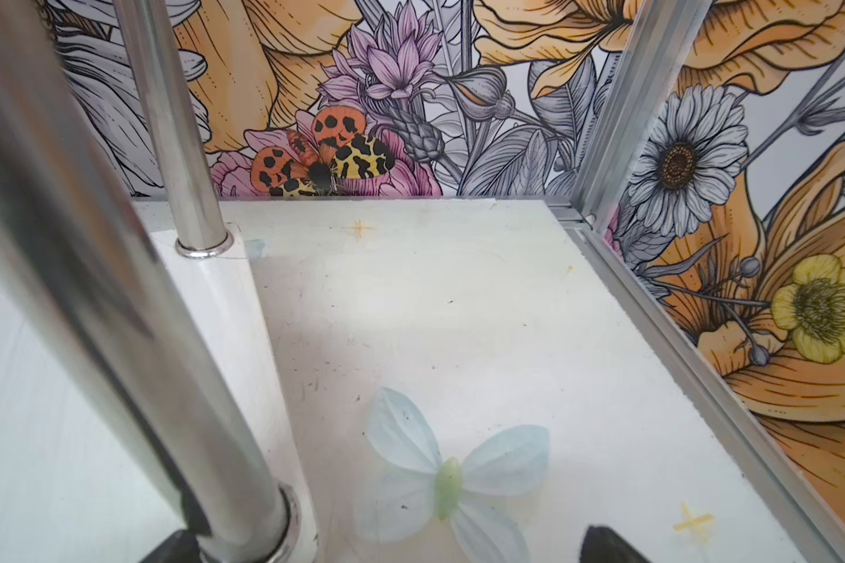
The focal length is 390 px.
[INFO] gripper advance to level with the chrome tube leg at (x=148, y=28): 5 inches
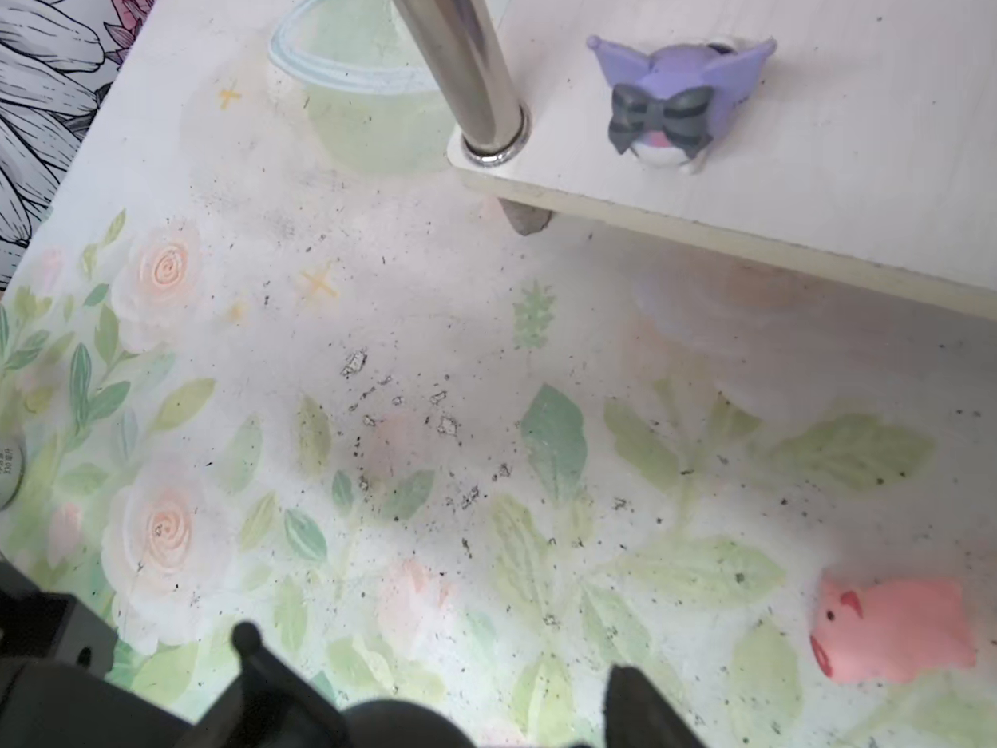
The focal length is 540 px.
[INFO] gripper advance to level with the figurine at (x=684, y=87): 5 inches
